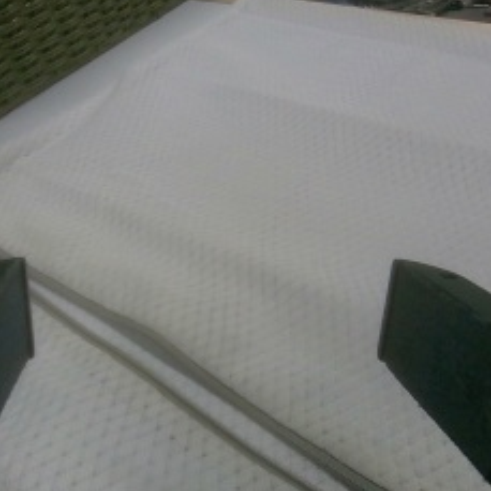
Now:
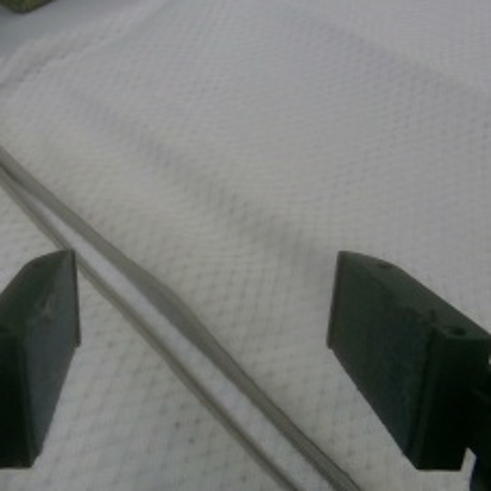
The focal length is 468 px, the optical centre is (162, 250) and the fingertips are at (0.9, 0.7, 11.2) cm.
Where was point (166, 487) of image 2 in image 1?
[169, 489]
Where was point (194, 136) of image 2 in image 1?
[150, 199]
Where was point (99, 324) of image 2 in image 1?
[91, 367]
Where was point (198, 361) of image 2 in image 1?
[183, 383]
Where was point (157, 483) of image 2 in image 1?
[163, 490]
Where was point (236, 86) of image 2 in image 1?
[180, 153]
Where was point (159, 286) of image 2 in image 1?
[141, 327]
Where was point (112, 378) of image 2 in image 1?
[109, 409]
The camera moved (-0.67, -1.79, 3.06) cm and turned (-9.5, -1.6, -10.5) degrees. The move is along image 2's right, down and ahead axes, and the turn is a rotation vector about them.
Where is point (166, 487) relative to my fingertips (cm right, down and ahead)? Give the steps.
Same point in image 1: (169, 489)
Lens distortion: small
With the camera's turn undone = (169, 489) rotated by (9.5, 1.6, 10.5) degrees = (147, 397)
Shift in y = 397 - 487 = -90 px
Pixels from centre = 397 - 250 = 147 px
Depth = (focal length * move down - pixels from centre * move ahead) / shift = (468 * (-1.79) - 147 * 3.06) / (-90) = (-837.72 - 449.82) / (-90) = -1287.54 / (-90) = 14.3 cm
Right of the camera = (x - centre x) * depth / focal length = (166 - 162) * 14.3 / 468 = 0.1 cm
Down from the camera = (y - centre y) * depth / focal length = (487 - 250) * 14.3 / 468 = 7.2 cm
Offset = (right, down, depth) - fingertips = (0.1, 7.2, 14.3) - (0.9, 0.7, 11.2) = (-0.8, 6.5, 3.1) cm
Between the fingers? no
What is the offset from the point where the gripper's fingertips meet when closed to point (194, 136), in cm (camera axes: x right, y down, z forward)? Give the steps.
Same point in image 1: (150, 199)
Lens distortion: small
With the camera's turn undone = (150, 199) rotated by (9.5, 1.6, 10.5) degrees = (180, 119)
Shift in y = 119 - 136 = -17 px
Pixels from centre = 119 - 250 = -131 px
Depth = (focal length * move down - pixels from centre * move ahead) / shift = (468 * (-1.79) - (-131) * 3.06) / (-17) = (-837.72 - (-400.86)) / (-17) = -436.86 / (-17) = 25.7 cm
Right of the camera = (x - centre x) * depth / focal length = (194 - 162) * 25.7 / 468 = 1.8 cm
Down from the camera = (y - centre y) * depth / focal length = (136 - 250) * 25.7 / 468 = -6.3 cm
Offset = (right, down, depth) - fingertips = (1.8, -6.3, 25.7) - (0.9, 0.7, 11.2) = (0.9, -7.0, 14.5) cm
Between the fingers? no
